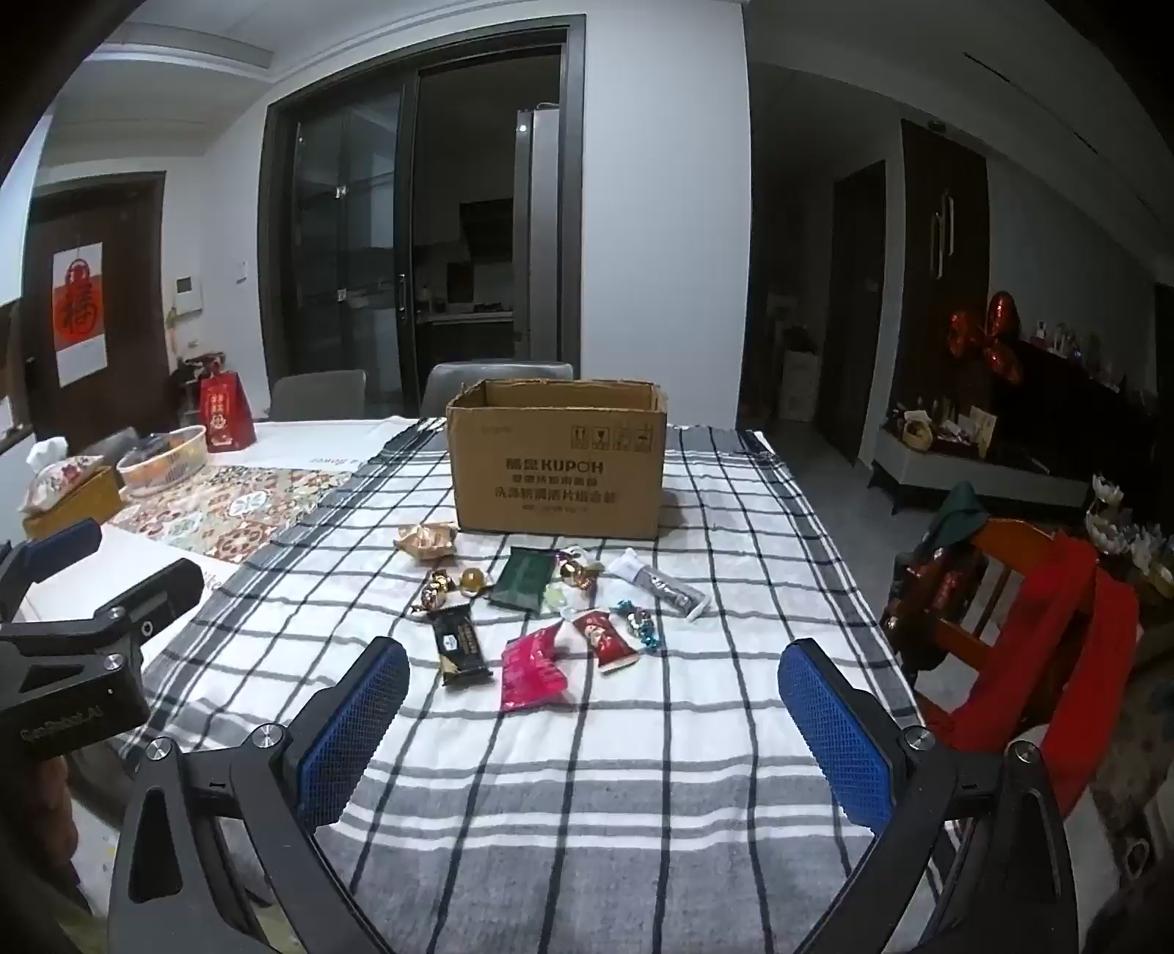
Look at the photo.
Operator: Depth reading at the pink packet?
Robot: 30.8cm
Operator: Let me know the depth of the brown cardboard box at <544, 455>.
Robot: 47.1cm
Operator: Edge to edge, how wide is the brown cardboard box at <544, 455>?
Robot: 22.9cm
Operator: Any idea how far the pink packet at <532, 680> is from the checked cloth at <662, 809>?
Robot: 13.0cm
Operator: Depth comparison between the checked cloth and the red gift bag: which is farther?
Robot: the red gift bag
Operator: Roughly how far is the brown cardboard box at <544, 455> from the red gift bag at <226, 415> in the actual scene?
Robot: 89.0cm
